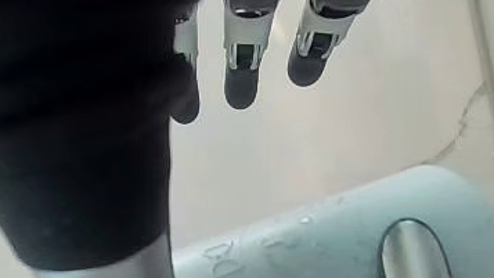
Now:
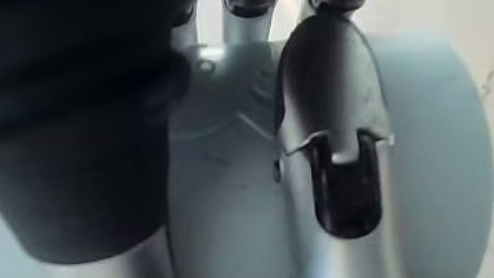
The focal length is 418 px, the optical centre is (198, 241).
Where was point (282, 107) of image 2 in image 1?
moved
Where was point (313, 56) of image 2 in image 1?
moved
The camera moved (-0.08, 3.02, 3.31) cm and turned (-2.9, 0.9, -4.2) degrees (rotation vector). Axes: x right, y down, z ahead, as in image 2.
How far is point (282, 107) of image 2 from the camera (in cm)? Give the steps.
In image 1: it moved, so can't triangulate
Depth by eye ≈ 7.8 cm
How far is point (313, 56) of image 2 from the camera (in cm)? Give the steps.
In image 1: it moved, so can't triangulate
Depth by eye ≈ 7.5 cm
